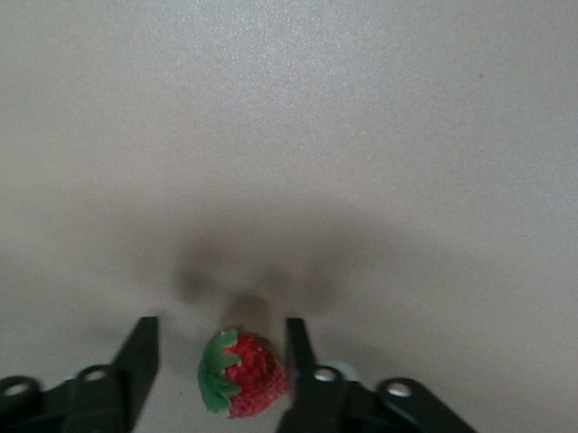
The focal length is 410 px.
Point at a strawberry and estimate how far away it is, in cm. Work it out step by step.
Pixel: (241, 374)
Opposite edges: (213, 338), (259, 411)
Span in the image = sqrt((259 - 213)^2 + (411 - 338)^2) = 86 px
Real span ≈ 3.2 cm
Depth = focal length * real span / span in the image = 410 * 3.2 / 86 = 15.3 cm
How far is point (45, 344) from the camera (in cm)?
17.2
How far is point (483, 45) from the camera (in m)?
0.147
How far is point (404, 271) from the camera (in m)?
0.159
